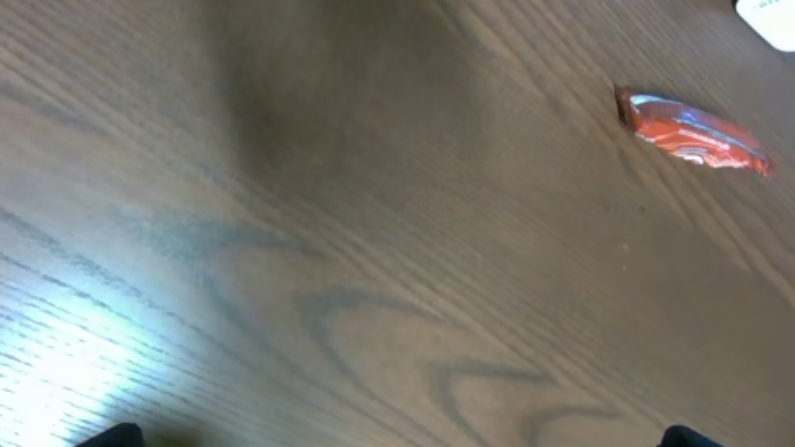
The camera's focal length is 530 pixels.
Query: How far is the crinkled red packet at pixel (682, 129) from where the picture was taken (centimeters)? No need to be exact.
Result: 43cm
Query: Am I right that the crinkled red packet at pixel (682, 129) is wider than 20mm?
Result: Yes
